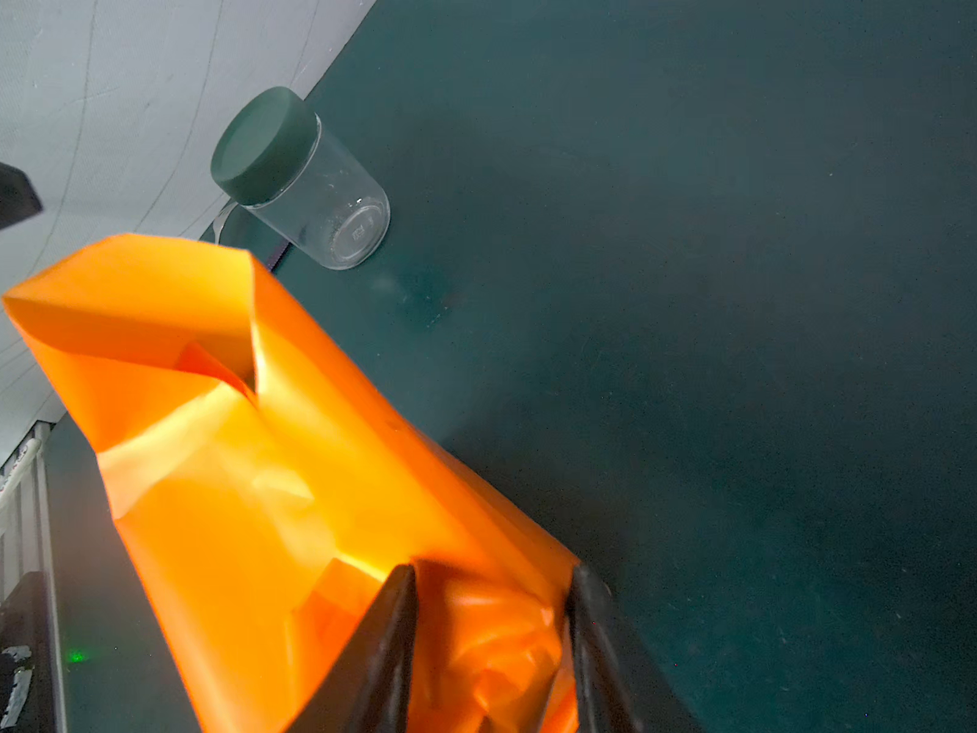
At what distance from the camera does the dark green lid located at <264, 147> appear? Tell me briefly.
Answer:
The distance from the camera to the dark green lid located at <264, 147> is 276 mm.
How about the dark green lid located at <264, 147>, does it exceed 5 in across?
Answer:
No
